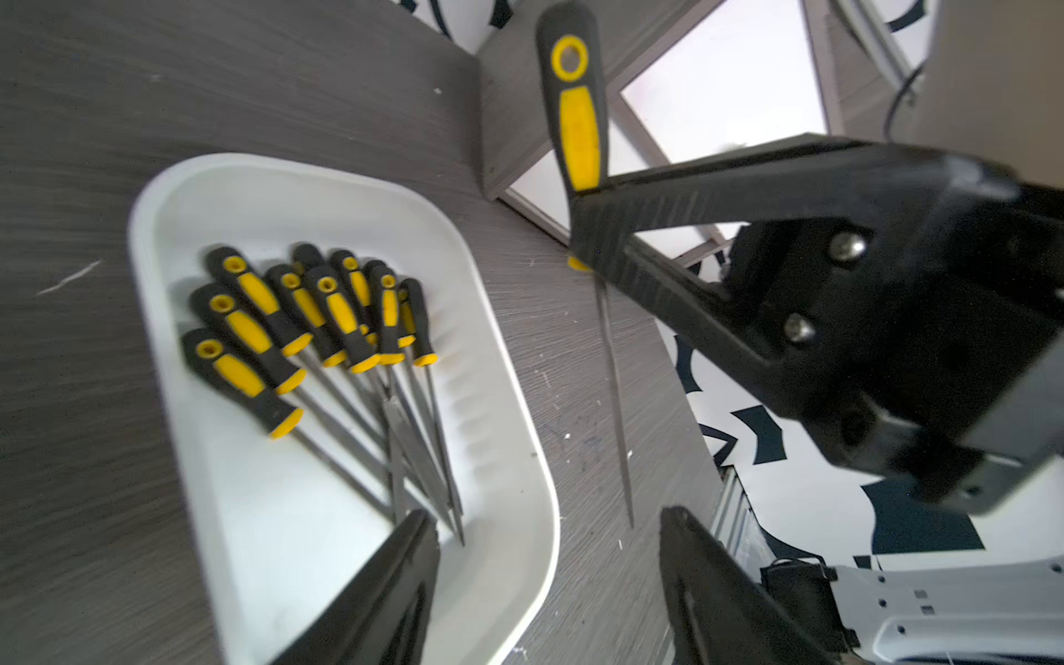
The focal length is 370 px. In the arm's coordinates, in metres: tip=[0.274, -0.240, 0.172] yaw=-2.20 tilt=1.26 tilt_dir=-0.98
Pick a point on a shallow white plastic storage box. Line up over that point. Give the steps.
Shallow white plastic storage box: at (143, 242)
Going straight down, the gripper lands at: (307, 570)
Error right in the picture ≈ -0.108 m
Error up in the picture ≈ 0.084 m
Picture right, in the arm's axes = (cos(yaw), sin(yaw)) = (cos(-2.20), sin(-2.20)) = (-0.589, -0.808)
Picture up, in the arm's axes = (-sin(yaw), cos(yaw)) = (0.808, -0.589)
Move = error right × picture right + error up × picture up = -0.108 × (-0.589, -0.808) + 0.084 × (0.808, -0.589) = (0.131, 0.038) m
Goal = tip + move = (0.274, -0.240) + (0.131, 0.038) = (0.405, -0.202) m
Length of the move = √(0.131² + 0.038²) = 0.136 m
Already lined up (within 0.02 m)? 0.136 ≥ 0.02, so no
